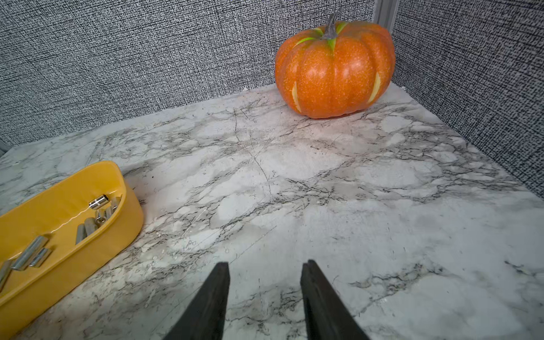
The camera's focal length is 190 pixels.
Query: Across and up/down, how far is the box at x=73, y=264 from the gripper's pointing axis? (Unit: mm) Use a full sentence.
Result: The sideways and vertical offset from the gripper's axis to the box at x=73, y=264 is 243 millimetres to the left and 125 millimetres down.
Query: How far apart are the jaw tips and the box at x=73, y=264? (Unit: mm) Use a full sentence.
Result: Distance from the claw tips to the box at x=73, y=264 is estimated at 290 millimetres.
